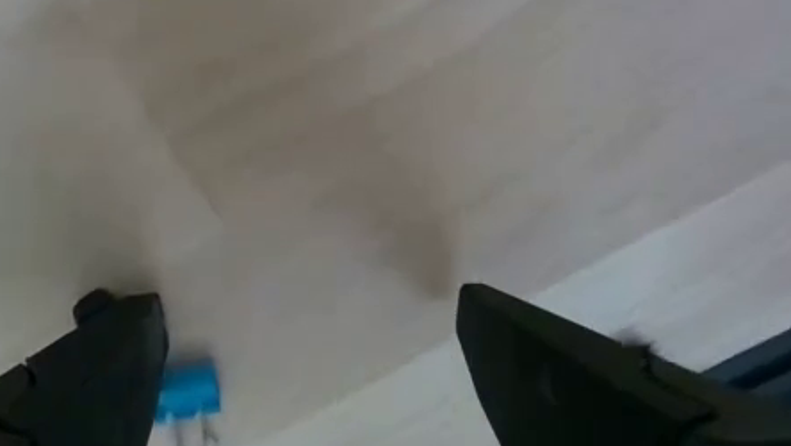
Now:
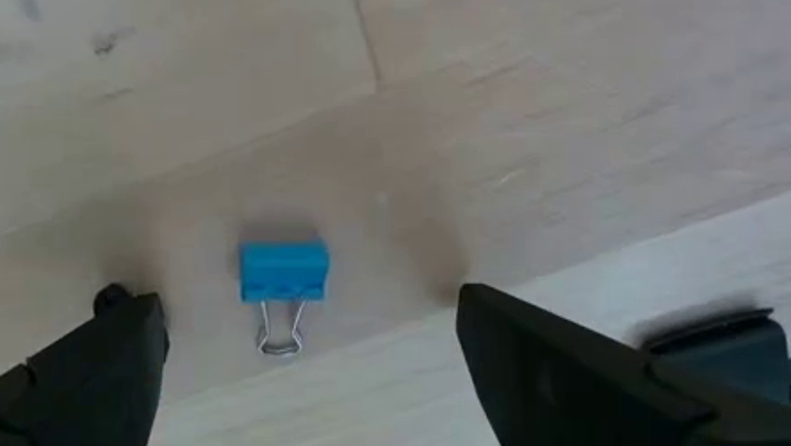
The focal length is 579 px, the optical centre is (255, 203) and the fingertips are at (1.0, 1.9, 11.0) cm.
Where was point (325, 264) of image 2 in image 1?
[216, 390]
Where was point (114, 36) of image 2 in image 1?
out of view
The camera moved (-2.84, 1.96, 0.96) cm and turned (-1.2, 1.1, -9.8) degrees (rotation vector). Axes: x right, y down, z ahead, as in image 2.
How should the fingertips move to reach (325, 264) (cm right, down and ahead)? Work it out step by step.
In image 1: (216, 390)
Lens distortion: small
Without the rotation = (216, 390) rotated by (1.2, -1.1, 9.8) degrees = (175, 367)
Shift in x = 175 - 325 = -150 px
Pixels from centre = 175 - 255 = -80 px
Depth = (focal length * move right - pixels from centre * move ahead) / shift = (579 * (-2.84) - (-80) * 0.96) / (-150) = (-1644.36 - (-76.8)) / (-150) = -1567.56 / (-150) = 10.5 cm
Right of the camera = (x - centre x) * depth / focal length = (325 - 255) * 10.5 / 579 = 1.3 cm
Down from the camera = (y - centre y) * depth / focal length = (264 - 203) * 10.5 / 579 = 1.1 cm
From the fingertips = (right, down, depth) - fingertips = (1.3, 1.1, 10.5) - (1.0, 1.9, 11.0) = (0.3, -0.8, -0.5) cm
If I closed now, would that point be between the fingertips? yes
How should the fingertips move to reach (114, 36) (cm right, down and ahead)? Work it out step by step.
In image 1: out of view, so can't triangulate
Depth by eye: about 9.1 cm
Right of the camera = (x - centre x) * depth / focal length = (114 - 255) * 9.1 / 579 = -2.2 cm
Down from the camera = (y - centre y) * depth / focal length = (36 - 203) * 9.1 / 579 = -2.6 cm
From the fingertips = (right, down, depth) - fingertips = (-2.2, -2.6, 9.1) - (1.0, 1.9, 11.0) = (-3.2, -4.5, -1.9) cm
If I closed now, would that point be between the fingertips? no
